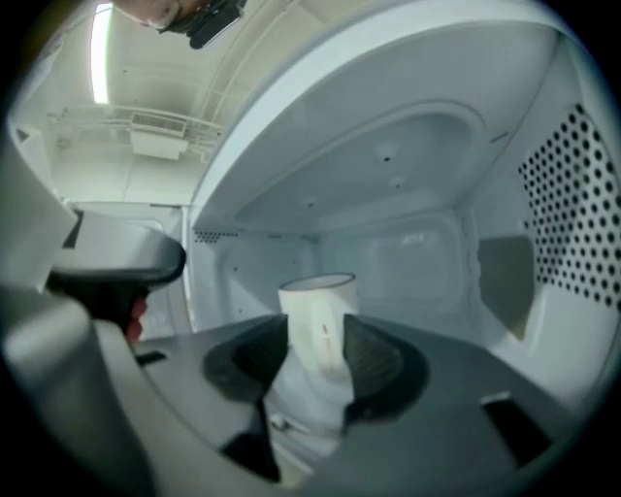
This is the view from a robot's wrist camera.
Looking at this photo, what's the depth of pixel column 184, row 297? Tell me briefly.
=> 13 cm.
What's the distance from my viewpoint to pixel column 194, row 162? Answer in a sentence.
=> Pixel column 194, row 162 sits about 234 cm away.
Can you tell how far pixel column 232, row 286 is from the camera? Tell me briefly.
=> Looks like 20 cm.
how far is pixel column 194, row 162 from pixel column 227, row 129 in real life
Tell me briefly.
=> Roughly 373 cm in a straight line.
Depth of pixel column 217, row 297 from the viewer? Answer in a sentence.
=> The depth is 17 cm.
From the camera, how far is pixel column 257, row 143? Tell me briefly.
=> Close to 7 cm.
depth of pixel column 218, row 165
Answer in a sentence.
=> I'd estimate 9 cm.
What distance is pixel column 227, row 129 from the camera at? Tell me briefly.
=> Looks like 8 cm.
